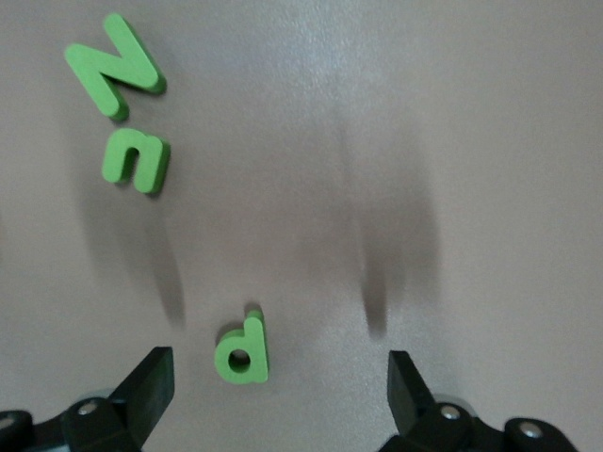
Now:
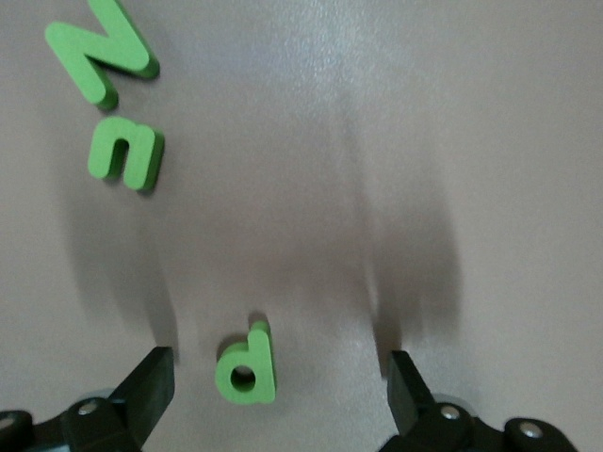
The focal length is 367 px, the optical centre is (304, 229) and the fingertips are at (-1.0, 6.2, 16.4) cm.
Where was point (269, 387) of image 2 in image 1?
[263, 369]
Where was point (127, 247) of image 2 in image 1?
[136, 244]
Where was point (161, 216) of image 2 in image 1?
[167, 216]
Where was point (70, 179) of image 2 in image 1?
[85, 182]
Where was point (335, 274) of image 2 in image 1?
[323, 268]
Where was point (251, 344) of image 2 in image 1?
[246, 330]
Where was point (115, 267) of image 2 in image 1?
[125, 262]
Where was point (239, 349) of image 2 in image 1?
[236, 335]
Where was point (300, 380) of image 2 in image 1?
[290, 363]
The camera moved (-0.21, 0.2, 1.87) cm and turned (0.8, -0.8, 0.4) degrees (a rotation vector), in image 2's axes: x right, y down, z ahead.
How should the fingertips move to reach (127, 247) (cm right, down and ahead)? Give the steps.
Match in image 1: (136, 244)
Lens distortion: small
With the camera's turn undone = (136, 244) rotated by (-0.8, 0.8, -0.4) degrees = (142, 250)
Shift in x = 142 - 127 = 15 px
Pixels from centre = 142 - 304 = -162 px
Depth = (focal length * move right - pixels from centre * move ahead) / shift = (367 * (-0.21) - (-162) * 1.87) / 15 = (-77.07 - (-302.94)) / 15 = 225.87 / 15 = 15.1 cm
Right of the camera = (x - centre x) * depth / focal length = (127 - 304) * 15.1 / 367 = -7.3 cm
Down from the camera = (y - centre y) * depth / focal length = (247 - 229) * 15.1 / 367 = 0.7 cm
Offset = (right, down, depth) - fingertips = (-7.3, 0.7, 15.1) - (-1.0, 6.2, 16.4) = (-6.3, -5.5, -1.3) cm
Between the fingers? no
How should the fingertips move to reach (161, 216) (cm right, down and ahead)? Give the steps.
Match in image 1: (167, 216)
Lens distortion: small
With the camera's turn undone = (167, 216) rotated by (-0.8, 0.8, -0.4) degrees = (173, 222)
Shift in x = 173 - 161 = 12 px
Pixels from centre = 173 - 304 = -131 px
Depth = (focal length * move right - pixels from centre * move ahead) / shift = (367 * (-0.21) - (-131) * 1.87) / 12 = (-77.07 - (-244.97)) / 12 = 167.9 / 12 = 14.0 cm
Right of the camera = (x - centre x) * depth / focal length = (161 - 304) * 14.0 / 367 = -5.5 cm
Down from the camera = (y - centre y) * depth / focal length = (216 - 229) * 14.0 / 367 = -0.5 cm
Offset = (right, down, depth) - fingertips = (-5.5, -0.5, 14.0) - (-1.0, 6.2, 16.4) = (-4.5, -6.7, -2.4) cm
Between the fingers? no
